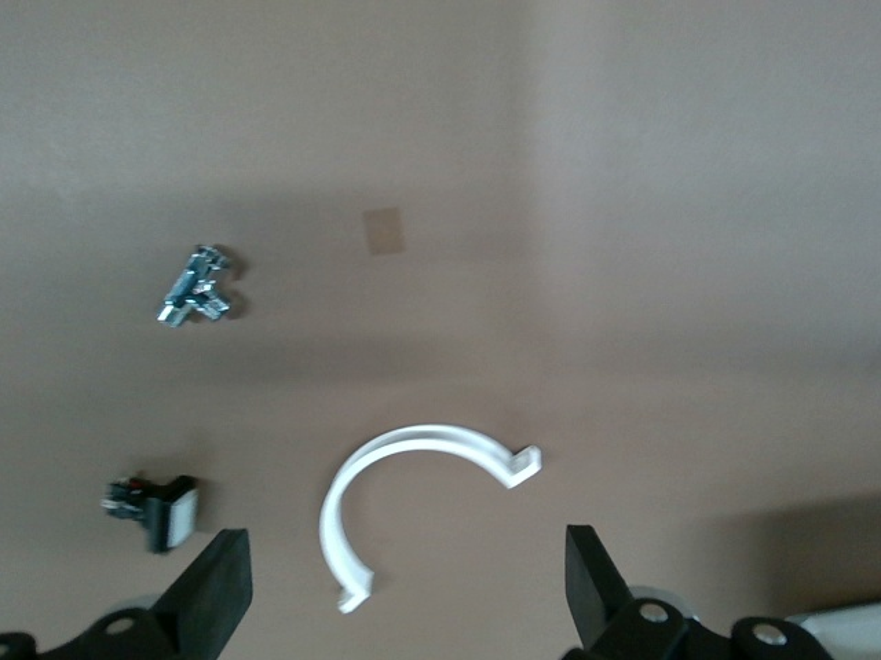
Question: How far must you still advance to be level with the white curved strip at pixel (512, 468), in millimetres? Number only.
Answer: 222

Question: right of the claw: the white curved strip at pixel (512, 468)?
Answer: yes

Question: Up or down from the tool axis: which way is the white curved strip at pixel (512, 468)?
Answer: down

